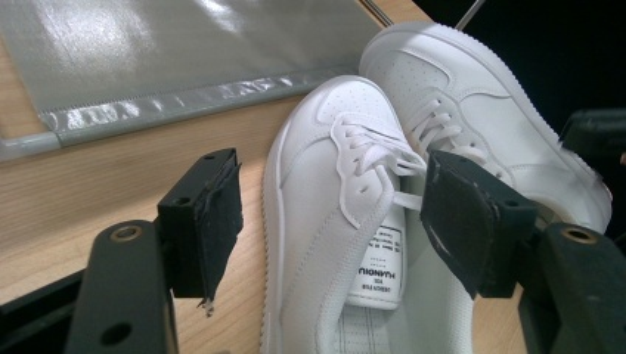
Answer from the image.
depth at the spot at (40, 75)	21.7 centimeters.
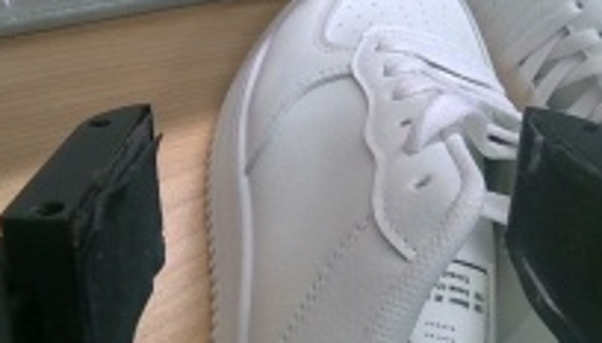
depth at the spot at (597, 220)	8.5 centimeters.
